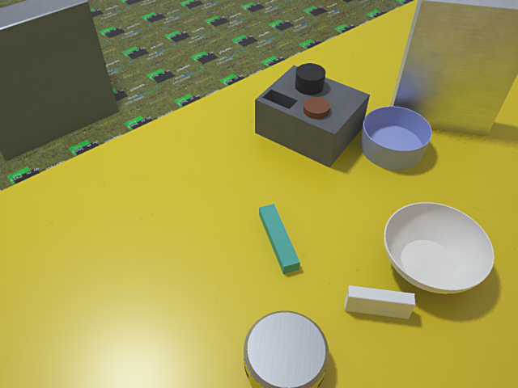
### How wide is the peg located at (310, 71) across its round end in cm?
4.3

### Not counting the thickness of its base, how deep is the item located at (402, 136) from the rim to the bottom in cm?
3.4

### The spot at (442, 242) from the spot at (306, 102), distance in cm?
25.8

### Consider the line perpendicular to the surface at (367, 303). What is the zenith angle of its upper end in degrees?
89

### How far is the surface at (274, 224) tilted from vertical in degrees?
90

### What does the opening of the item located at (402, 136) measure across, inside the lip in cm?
9.4

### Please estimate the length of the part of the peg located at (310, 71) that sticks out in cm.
2.5

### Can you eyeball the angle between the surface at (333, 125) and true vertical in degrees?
90

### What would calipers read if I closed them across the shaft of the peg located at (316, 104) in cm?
3.6

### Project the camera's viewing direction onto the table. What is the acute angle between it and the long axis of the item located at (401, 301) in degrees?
82

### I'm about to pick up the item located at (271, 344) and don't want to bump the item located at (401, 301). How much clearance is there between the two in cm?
4.8

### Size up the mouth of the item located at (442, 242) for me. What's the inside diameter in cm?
11.8

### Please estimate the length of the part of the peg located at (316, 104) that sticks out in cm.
1.0

